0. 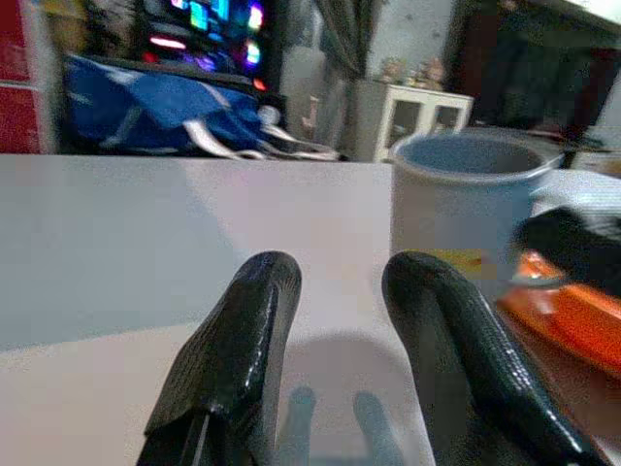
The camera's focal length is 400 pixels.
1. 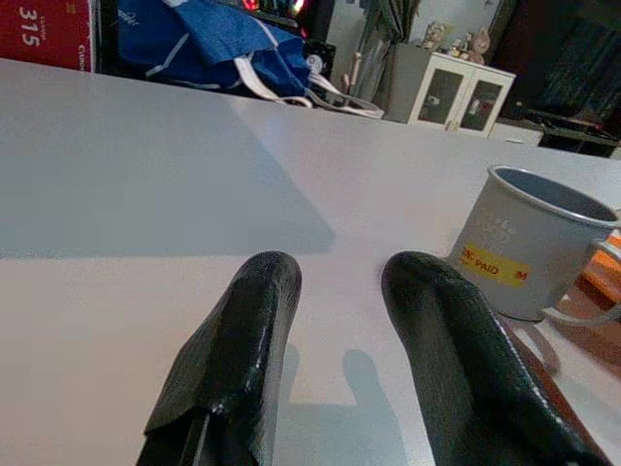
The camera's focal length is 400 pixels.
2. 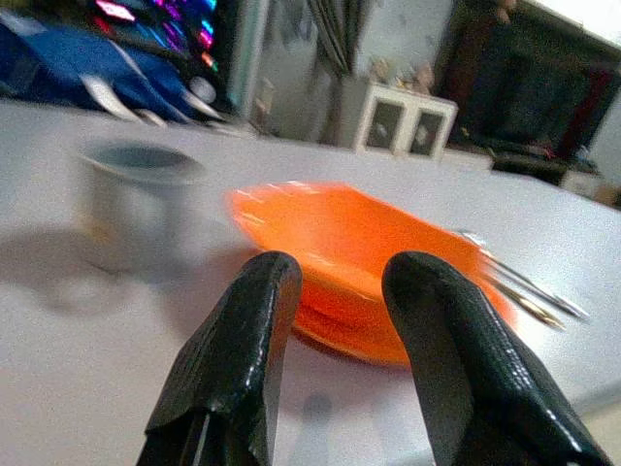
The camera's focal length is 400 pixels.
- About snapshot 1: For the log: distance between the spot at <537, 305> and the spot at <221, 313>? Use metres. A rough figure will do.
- About 0.25 meters.
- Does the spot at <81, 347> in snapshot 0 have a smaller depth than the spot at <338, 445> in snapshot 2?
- Nope.
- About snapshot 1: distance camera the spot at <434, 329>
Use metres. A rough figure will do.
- About 0.08 meters.
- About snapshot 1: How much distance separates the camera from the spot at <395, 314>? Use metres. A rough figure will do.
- About 0.10 meters.
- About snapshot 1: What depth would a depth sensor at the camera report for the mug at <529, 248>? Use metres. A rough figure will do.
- About 0.25 meters.
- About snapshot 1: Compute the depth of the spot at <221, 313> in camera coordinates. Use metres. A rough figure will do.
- About 0.07 meters.
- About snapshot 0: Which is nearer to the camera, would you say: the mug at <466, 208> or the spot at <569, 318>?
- The mug at <466, 208>.
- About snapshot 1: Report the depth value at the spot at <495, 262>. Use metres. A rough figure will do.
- About 0.26 meters.
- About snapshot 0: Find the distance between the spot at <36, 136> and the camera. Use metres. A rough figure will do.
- About 0.57 meters.
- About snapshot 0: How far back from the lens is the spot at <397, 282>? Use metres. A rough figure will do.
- About 0.10 meters.
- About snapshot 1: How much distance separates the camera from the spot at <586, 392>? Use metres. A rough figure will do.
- About 0.22 meters.
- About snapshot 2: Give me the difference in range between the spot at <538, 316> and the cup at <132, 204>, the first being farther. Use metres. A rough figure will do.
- About 0.12 meters.
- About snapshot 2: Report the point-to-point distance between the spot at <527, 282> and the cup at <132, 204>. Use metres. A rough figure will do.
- About 0.40 meters.
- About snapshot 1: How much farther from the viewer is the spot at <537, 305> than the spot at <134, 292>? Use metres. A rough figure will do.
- About 0.07 meters.
